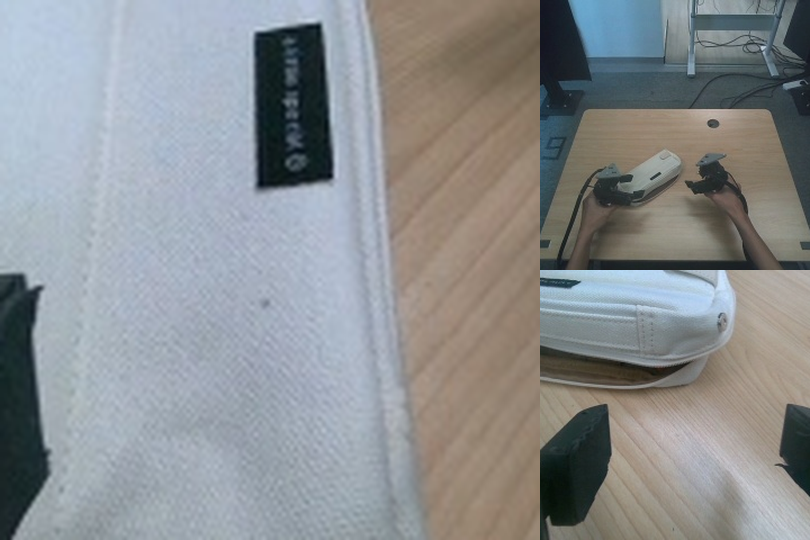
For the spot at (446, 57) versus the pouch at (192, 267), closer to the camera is the pouch at (192, 267).
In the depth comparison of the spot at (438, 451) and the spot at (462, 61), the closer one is the spot at (438, 451).
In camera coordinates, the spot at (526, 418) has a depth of 7.5 in.
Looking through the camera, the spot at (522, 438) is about 7.4 in away.
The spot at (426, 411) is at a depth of 7.4 in.
